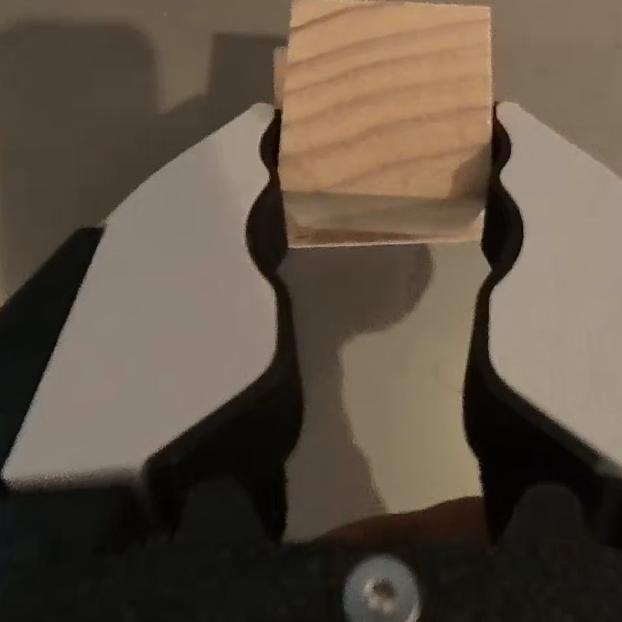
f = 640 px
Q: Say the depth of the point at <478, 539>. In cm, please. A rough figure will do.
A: 21
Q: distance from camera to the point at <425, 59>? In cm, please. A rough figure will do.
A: 11
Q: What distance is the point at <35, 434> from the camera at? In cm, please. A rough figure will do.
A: 7
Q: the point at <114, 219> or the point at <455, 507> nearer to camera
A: point at <114, 219>
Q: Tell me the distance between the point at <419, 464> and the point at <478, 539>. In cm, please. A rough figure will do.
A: 3
